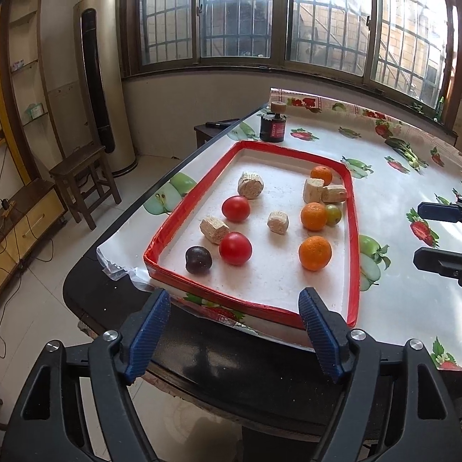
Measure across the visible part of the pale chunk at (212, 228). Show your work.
True size ≈ 2.5 cm
Endpoints: (206, 237), (220, 220)
Apparent size = sqrt((220 - 206)^2 + (237 - 220)^2) = 22 px
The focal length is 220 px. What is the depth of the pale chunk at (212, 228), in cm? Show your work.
Distance = focal length * true size / apparent size = 220 * 2.5 / 22 = 25.0 cm
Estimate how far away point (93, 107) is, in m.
1.299
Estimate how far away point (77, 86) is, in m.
1.173
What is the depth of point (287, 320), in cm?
16.6
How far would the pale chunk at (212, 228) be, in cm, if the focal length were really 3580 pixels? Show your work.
Distance = focal length * true size / apparent size = 3580 * 2.5 / 22 = 406.8 cm
